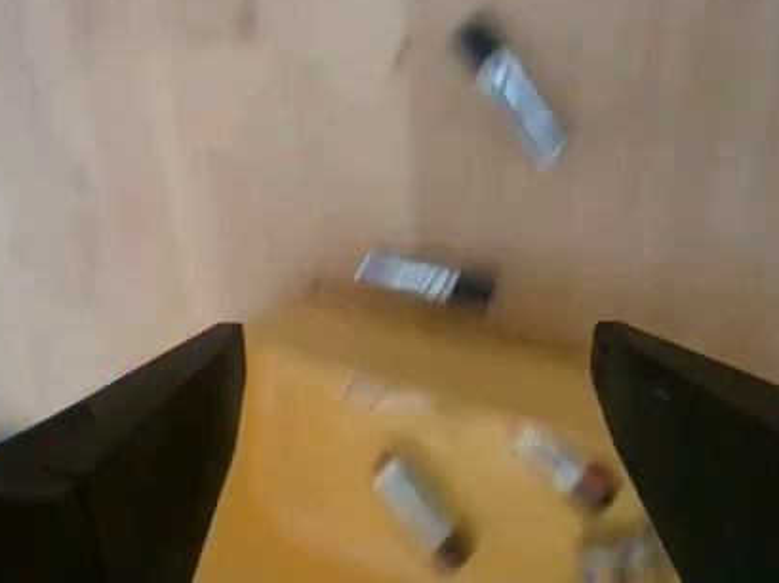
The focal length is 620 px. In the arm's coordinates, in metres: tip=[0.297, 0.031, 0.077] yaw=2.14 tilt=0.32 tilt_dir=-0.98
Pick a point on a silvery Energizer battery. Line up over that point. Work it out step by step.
Silvery Energizer battery: at (503, 79)
Where the gripper would land: (499, 212)
Error right in the image ≈ -0.001 m
Error up in the image ≈ 0.040 m
Image right, in the arm's axes = (cos(yaw), sin(yaw)) = (cos(2.14), sin(2.14)) = (-0.539, 0.842)
Image up, in the arm's axes = (-sin(yaw), cos(yaw)) = (-0.842, -0.539)
Move = error right × image right + error up × image up = -0.001 × (-0.539, 0.842) + 0.040 × (-0.842, -0.539) = (-0.033, -0.022) m
New position = tip + move = (0.297, 0.031) + (-0.033, -0.022) = (0.264, 0.009) m
Length of the move = √((-0.033)² + (-0.022)²) = 0.040 m
Lined up already (within 0.02 m)? 0.040 ≥ 0.02, so no
